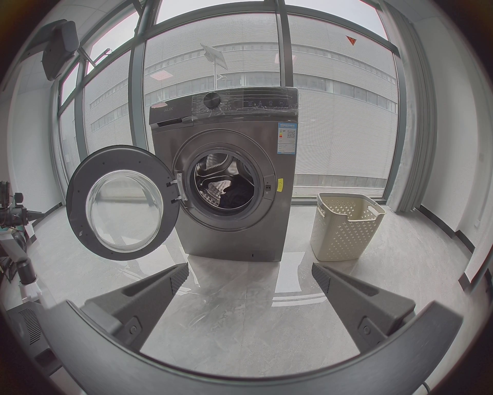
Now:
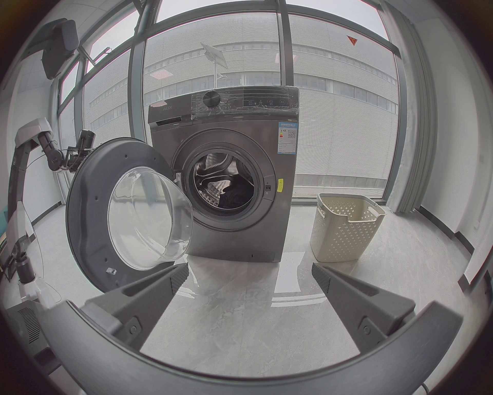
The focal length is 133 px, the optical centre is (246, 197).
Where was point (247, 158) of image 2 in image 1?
[247, 159]
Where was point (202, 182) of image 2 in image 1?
[203, 183]
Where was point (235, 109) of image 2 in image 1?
[235, 110]
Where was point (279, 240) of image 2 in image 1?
[279, 239]
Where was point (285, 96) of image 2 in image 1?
[284, 97]
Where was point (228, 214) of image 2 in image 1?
[228, 214]
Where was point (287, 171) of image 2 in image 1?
[287, 171]
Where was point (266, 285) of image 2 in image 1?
[266, 285]
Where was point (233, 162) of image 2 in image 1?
[234, 162]
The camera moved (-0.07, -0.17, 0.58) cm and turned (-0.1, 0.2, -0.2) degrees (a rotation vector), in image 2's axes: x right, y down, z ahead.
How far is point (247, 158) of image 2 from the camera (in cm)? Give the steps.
Match in image 1: (247, 159)
Lens distortion: small
Without the rotation = (247, 159) rotated by (0.1, -0.2, 0.2) degrees = (247, 159)
Shift in y = 159 − 158 = 1 px, too small to triangulate
Depth by eye ≈ 48.0 cm
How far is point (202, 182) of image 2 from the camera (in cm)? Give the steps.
Match in image 1: (203, 183)
Lens distortion: small
Without the rotation = (203, 183) rotated by (0.1, -0.2, 0.2) degrees = (203, 183)
Shift in x = 203 − 202 = 1 px, too small to triangulate
Depth by eye ≈ 58.1 cm
